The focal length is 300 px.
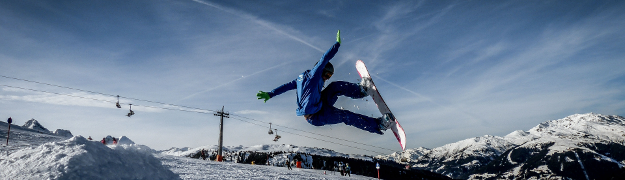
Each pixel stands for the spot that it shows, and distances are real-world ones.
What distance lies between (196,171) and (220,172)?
2.97 ft

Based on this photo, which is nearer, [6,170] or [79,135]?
[6,170]

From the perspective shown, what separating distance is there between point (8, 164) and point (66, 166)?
3.19 feet

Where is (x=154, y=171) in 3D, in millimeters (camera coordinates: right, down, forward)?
(-2908, 1505, 5465)

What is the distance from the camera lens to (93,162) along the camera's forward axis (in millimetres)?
4512

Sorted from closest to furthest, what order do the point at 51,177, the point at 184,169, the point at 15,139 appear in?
the point at 51,177
the point at 184,169
the point at 15,139

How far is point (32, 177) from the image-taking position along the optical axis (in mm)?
4102

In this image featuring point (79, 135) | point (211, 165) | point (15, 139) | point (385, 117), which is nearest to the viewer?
point (79, 135)

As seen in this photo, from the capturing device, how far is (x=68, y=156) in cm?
443

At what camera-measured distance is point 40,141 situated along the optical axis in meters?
20.1

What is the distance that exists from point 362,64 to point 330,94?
7.47ft

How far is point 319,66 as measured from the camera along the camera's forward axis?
21.7 feet

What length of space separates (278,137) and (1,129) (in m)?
23.7

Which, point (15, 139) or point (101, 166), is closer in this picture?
point (101, 166)

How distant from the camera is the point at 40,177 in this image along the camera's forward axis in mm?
4090

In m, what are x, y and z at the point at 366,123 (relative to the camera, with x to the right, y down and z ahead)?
(1.50, 0.93, 8.19)

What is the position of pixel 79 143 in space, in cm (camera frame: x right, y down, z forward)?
(-390, 89, 495)

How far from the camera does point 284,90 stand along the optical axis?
7.65 m

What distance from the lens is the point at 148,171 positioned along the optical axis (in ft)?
17.4

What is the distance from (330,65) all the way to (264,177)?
624 centimetres

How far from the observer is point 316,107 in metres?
7.29

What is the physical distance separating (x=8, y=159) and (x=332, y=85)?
6329 mm

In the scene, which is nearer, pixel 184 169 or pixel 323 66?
pixel 323 66
